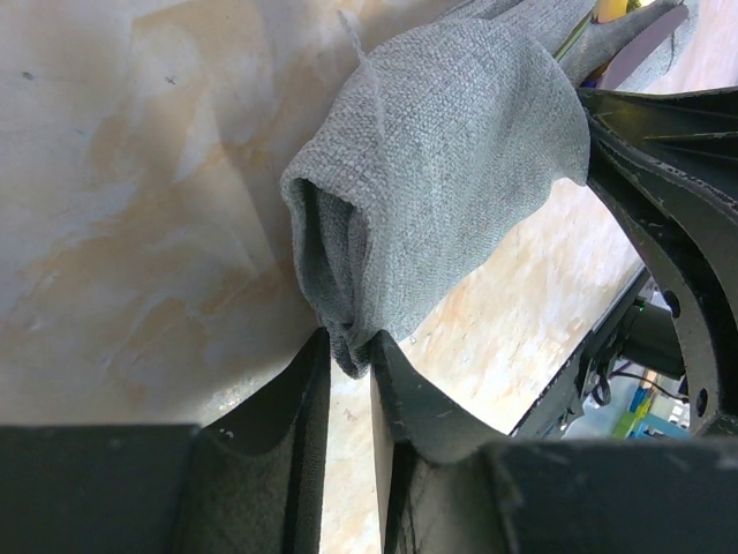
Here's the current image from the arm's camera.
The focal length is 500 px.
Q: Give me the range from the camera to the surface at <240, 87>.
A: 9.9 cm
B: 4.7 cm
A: A: 9.9 cm
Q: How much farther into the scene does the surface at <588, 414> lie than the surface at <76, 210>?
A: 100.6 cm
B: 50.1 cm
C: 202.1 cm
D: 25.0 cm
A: B: 50.1 cm
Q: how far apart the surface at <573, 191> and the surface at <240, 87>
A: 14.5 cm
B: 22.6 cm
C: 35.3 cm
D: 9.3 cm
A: B: 22.6 cm
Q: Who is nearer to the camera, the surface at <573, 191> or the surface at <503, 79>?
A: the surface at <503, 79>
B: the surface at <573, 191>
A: A: the surface at <503, 79>
